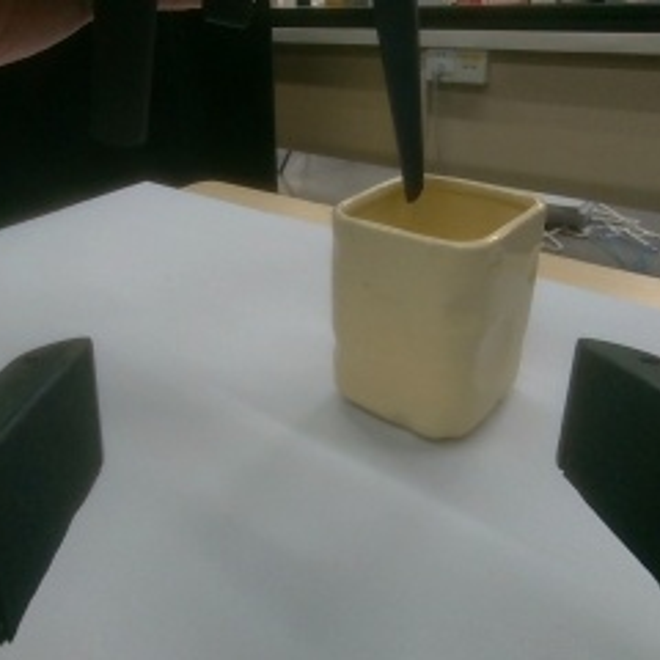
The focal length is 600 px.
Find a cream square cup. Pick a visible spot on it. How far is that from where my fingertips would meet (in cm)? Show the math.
Where the fingertips would meet: at (322, 365), depth ≈ 11.2 cm
Cream square cup: at (435, 257), depth ≈ 24.8 cm
Ahead = object depth − fingertip depth = 24.8 − 11.2 = 13.6 cm
Right of the fingertips ≈ 5.8 cm
Down from the fingertips ≈ -3.7 cm
Total distance = √(ahead² + right² + down²) = √(13.6² + 5.8² + (-3.7)²) = 15.2 cm
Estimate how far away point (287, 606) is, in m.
0.228
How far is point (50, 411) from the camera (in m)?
0.080
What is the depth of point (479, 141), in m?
1.460
